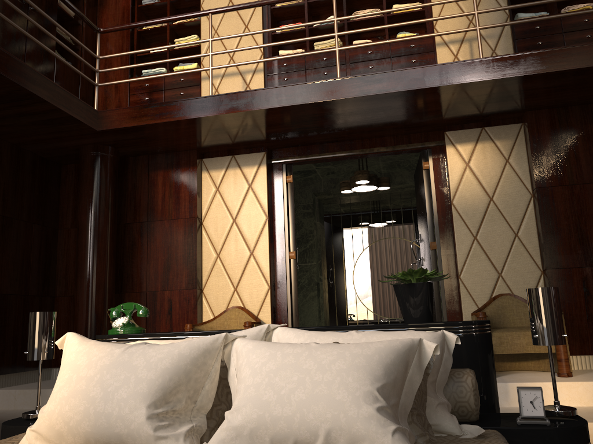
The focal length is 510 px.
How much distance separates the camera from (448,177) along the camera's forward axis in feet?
13.5

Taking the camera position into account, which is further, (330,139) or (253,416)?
(330,139)

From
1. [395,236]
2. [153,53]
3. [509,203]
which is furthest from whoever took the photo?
[395,236]

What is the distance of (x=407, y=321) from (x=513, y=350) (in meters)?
1.82

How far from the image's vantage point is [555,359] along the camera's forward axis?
11.3 feet

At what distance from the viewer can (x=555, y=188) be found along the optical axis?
3.80 metres

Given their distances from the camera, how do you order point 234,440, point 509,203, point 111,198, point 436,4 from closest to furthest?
1. point 234,440
2. point 436,4
3. point 509,203
4. point 111,198

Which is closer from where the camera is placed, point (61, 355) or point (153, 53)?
point (61, 355)

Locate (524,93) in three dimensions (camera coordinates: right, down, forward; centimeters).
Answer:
(161, -91, 363)

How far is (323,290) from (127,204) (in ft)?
8.04

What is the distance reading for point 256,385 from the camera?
1160 mm

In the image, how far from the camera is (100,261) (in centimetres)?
414

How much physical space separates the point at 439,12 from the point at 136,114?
104 inches

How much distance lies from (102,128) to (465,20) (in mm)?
3073

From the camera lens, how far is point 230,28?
4.75m

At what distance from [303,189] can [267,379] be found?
16.1 feet

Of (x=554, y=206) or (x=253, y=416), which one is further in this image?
(x=554, y=206)

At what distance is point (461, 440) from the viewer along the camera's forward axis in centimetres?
127

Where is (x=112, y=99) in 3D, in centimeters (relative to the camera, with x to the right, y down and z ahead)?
(-178, -118, 496)

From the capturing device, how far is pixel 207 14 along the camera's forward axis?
4.01 m

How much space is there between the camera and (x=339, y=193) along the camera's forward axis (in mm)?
6013

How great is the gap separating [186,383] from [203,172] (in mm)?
3432

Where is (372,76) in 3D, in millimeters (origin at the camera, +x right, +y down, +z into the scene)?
(531, -1019, 3580)
